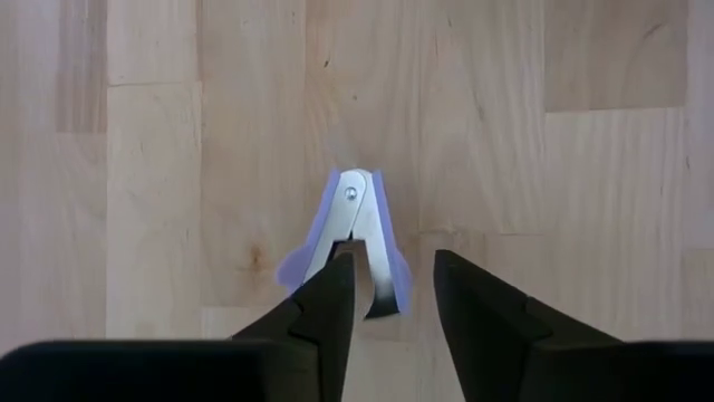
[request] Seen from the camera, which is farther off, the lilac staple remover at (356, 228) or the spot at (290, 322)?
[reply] The lilac staple remover at (356, 228)
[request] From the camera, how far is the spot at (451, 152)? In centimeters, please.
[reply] ~14.3 centimeters
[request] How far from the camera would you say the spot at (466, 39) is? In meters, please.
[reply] ~0.141 meters
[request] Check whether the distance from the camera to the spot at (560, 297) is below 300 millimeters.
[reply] Yes
